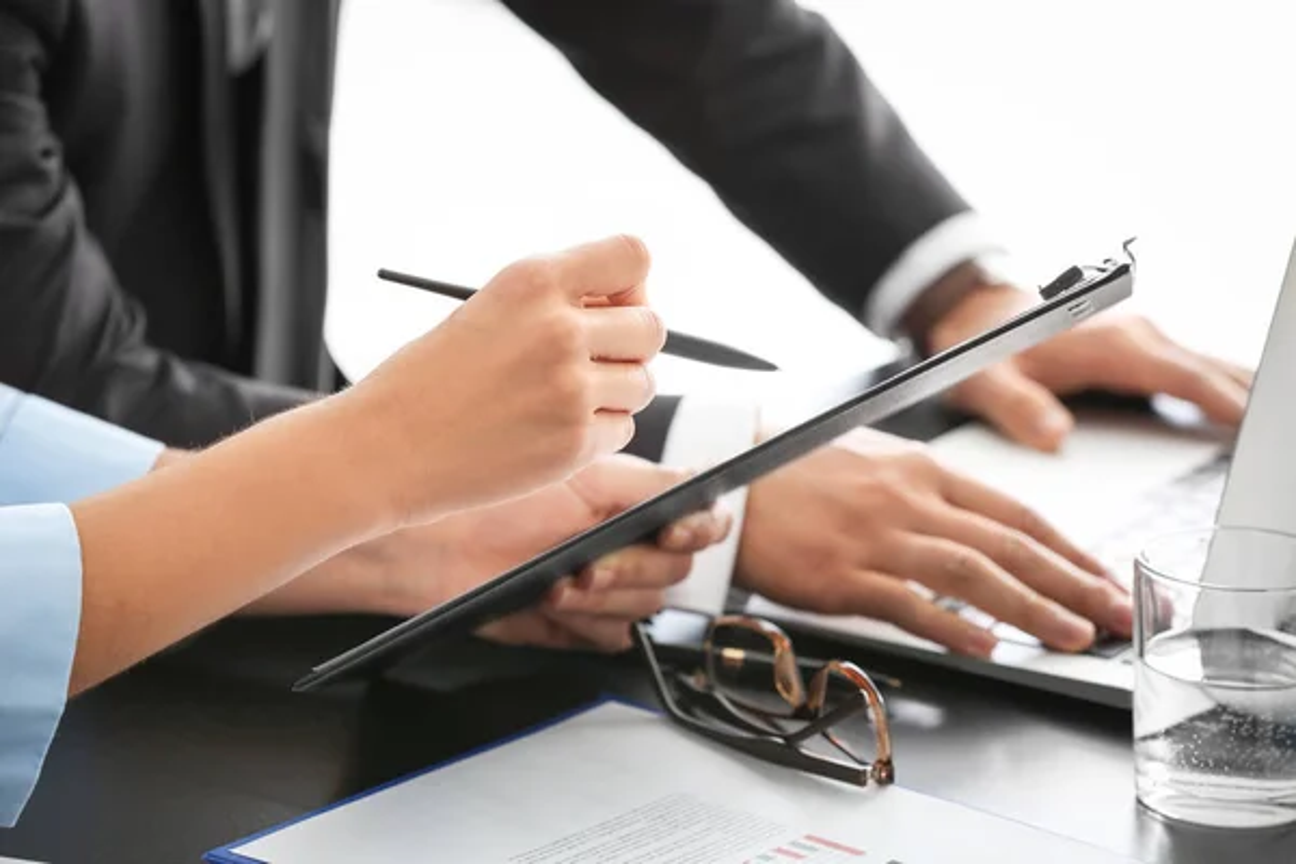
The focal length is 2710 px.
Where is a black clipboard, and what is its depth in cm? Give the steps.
Position in the image: (741, 474)
Endpoints: (294, 687), (1130, 273)
Apparent span = √((1130 - 294)² + (687 - 273)²) = 933 px
Physical span ≈ 29.7 cm
Distance = focal length · physical span / apparent span = 2710 · 29.7 / 933 = 86.3 cm
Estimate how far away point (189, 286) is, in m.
1.479
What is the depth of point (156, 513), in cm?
83.6
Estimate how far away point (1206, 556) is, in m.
0.914
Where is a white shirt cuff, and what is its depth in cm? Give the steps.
Position in the image: (705, 450)
Endpoints: (707, 612), (711, 398)
Apparent span = √((711 - 707)² + (612 - 398)²) = 214 px
Physical span ≈ 8.3 cm
Distance = focal length · physical span / apparent span = 2710 · 8.3 / 214 = 105.1 cm
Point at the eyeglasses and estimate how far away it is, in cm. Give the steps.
Position in the image: (778, 703)
Endpoints: (636, 642), (891, 750)
Apparent span = √((891 - 636)² + (750 - 642)²) = 277 px
Physical span ≈ 9.6 cm
Distance = focal length · physical span / apparent span = 2710 · 9.6 / 277 = 93.9 cm
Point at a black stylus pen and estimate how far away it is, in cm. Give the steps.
Position in the image: (672, 335)
Endpoints: (379, 271), (776, 370)
Apparent span = √((776 - 379)² + (370 - 271)²) = 409 px
Physical span ≈ 14.5 cm
Distance = focal length · physical span / apparent span = 2710 · 14.5 / 409 = 96.1 cm
